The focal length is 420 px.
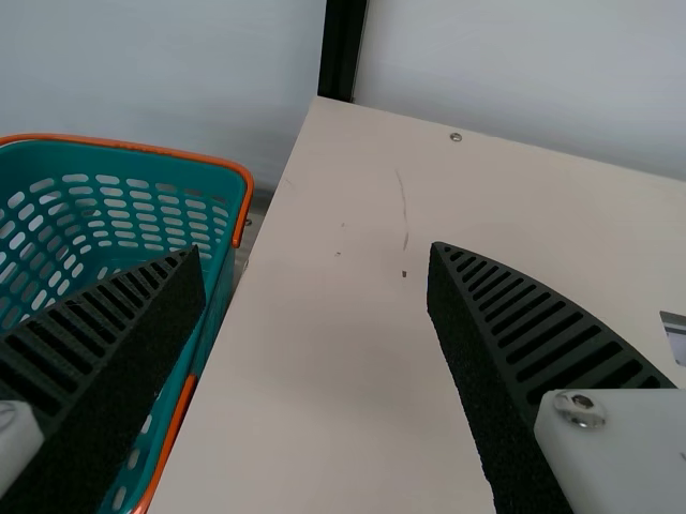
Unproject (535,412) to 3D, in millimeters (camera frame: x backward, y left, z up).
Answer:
(-70, -33, -28)

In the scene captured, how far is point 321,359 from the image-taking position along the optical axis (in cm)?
30.1

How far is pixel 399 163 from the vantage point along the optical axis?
1.444ft

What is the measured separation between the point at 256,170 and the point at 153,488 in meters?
0.496

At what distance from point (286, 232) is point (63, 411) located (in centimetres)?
29.7

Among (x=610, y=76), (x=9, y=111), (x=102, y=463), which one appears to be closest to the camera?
(x=102, y=463)

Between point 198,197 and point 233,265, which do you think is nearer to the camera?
point 233,265

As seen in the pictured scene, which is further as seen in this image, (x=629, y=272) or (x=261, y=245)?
(x=629, y=272)

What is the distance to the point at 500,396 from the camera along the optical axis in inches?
3.11

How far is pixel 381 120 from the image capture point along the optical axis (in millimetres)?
482

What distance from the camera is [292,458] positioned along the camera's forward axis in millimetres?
261

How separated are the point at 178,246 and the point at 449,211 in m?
0.366

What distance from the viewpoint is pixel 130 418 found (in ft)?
0.301

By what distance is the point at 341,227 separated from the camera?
0.377m

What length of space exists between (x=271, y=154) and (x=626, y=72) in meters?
0.461

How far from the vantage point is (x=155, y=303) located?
0.102m

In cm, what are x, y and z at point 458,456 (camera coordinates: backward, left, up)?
(-27.5, -7.6, -13.7)

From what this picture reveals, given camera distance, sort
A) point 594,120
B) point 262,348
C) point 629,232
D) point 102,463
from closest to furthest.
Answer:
point 102,463
point 262,348
point 629,232
point 594,120

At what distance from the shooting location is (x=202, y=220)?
1.720 ft

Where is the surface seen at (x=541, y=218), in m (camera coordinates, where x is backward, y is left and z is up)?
(-0.421, -0.201, 0.032)

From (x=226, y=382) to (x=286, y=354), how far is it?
45 mm

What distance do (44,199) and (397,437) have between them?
470mm

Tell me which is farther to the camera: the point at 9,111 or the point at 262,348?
the point at 9,111
